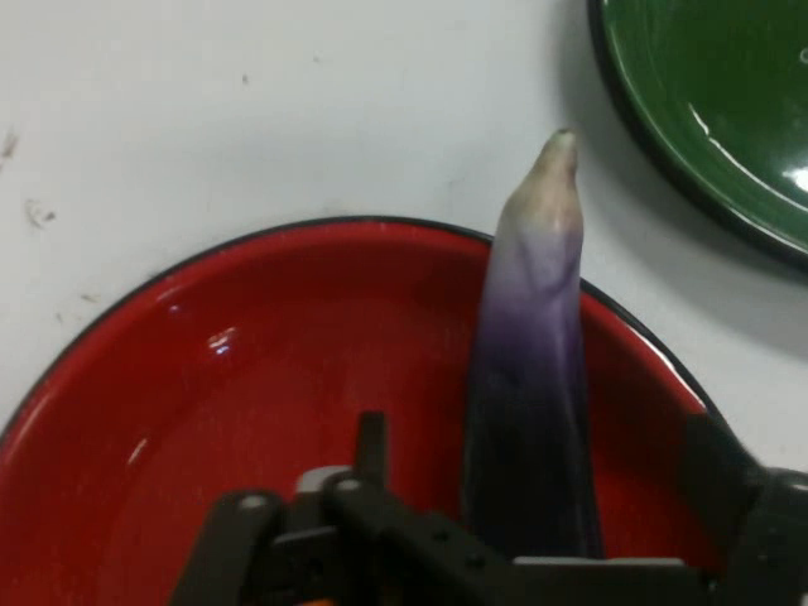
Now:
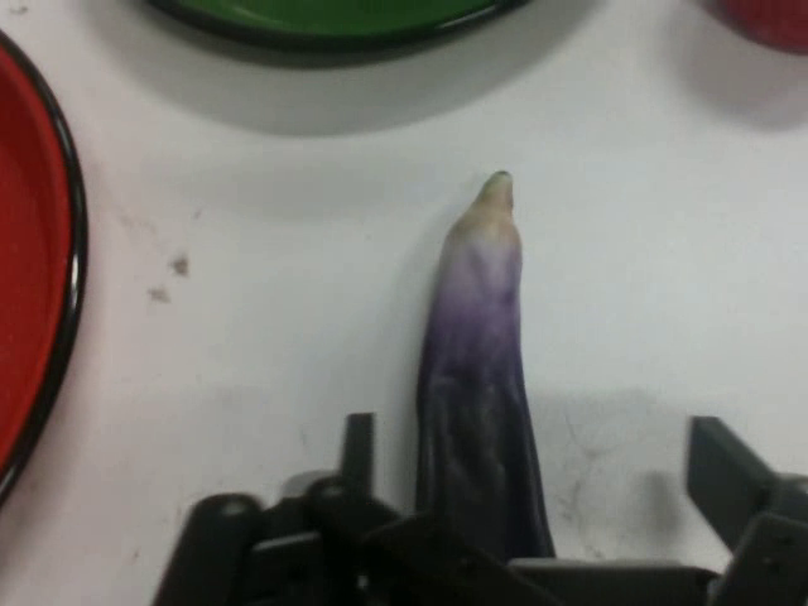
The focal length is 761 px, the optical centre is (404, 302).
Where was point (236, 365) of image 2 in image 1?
out of view
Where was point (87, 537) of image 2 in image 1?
out of view
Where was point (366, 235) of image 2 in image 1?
out of view
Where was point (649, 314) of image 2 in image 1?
out of view
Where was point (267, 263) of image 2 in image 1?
out of view
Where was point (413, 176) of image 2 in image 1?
out of view
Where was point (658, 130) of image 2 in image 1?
out of view
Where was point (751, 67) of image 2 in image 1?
out of view
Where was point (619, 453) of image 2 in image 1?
out of view
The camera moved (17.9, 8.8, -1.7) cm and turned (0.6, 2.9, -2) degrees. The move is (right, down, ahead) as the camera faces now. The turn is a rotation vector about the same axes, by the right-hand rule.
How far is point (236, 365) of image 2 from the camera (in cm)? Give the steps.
Same point in image 1: out of view, so can't triangulate
Depth by eye ~ 23.9 cm
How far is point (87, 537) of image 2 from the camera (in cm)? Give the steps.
Same point in image 1: out of view, so can't triangulate
Depth by eye ~ 22.8 cm
